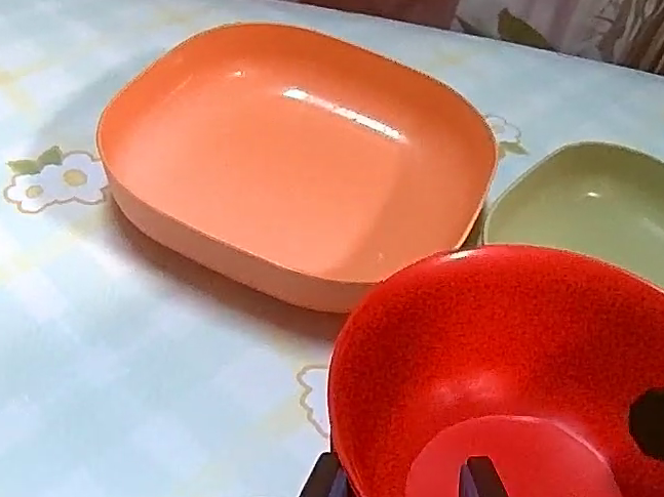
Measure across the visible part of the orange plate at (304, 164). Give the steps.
Real size ≈ 14.9 cm
Edge pixels: (122, 89), (466, 235)
Size in the image = √((466 − 122)² + (235 − 89)²) = 374 px
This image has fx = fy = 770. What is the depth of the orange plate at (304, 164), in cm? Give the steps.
Depth = focal length × real size ÷ size in the image = 770 × 14.9 ÷ 374 = 30.7 cm
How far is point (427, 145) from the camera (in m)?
0.34
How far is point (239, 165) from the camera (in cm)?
30.9
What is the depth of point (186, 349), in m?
0.25
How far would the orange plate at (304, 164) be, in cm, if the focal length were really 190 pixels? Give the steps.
Depth = focal length × real size ÷ size in the image = 190 × 14.9 ÷ 374 = 7.6 cm
